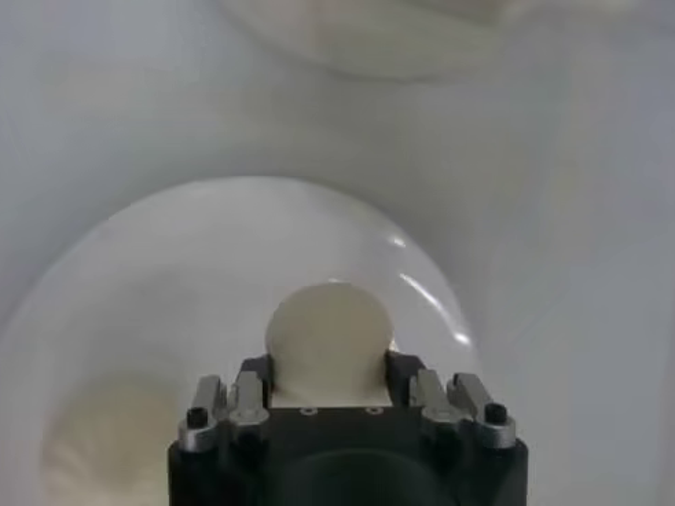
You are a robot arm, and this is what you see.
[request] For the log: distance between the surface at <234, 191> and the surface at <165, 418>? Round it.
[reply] Straight-line distance, the surface at <234, 191> to the surface at <165, 418>: 15 cm.
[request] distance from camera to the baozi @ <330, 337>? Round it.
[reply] The baozi @ <330, 337> lies at roughly 23 cm from the camera.
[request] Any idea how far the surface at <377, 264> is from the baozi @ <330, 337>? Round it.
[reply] A straight line from the surface at <377, 264> to the baozi @ <330, 337> would be 10 cm long.
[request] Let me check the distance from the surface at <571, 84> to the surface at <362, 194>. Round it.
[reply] The straight-line distance between the surface at <571, 84> and the surface at <362, 194> is 20 cm.
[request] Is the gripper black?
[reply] Yes, the gripper's body is black, with some silvery metal parts.
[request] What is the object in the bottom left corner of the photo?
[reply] It is a round, cream-colored item that looks like a steamed bun with pleats.
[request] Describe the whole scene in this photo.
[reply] A black gripper with metal linkages holds a pale, rounded, bun-like item between its two fingers, above a glossy white plate. Another pale, rounded item sits at the lower left, and part of another pale dish-like object shows at the top. The surface underneath is a plain whitish grey.
